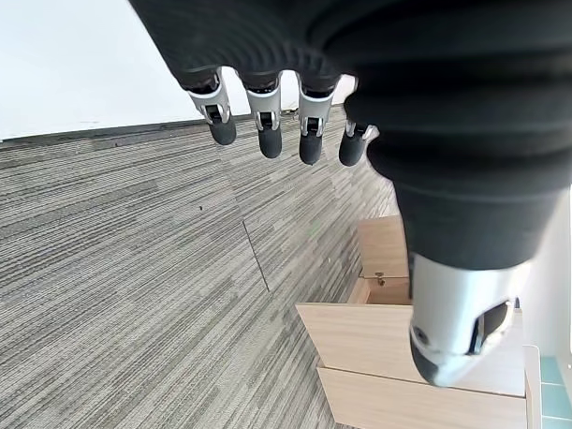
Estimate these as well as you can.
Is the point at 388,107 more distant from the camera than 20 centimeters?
no
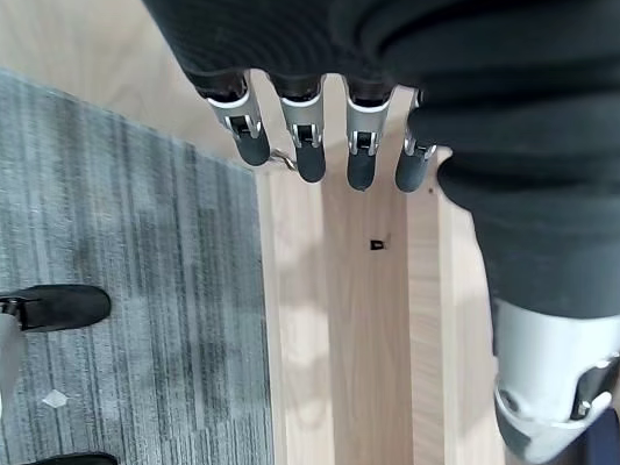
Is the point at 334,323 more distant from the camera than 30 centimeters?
yes
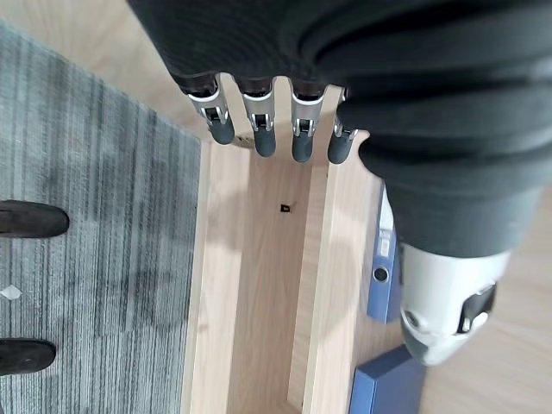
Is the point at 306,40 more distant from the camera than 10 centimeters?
no
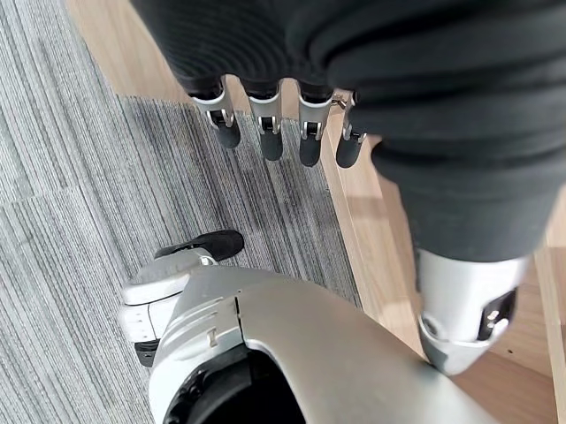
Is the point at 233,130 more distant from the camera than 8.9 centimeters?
yes
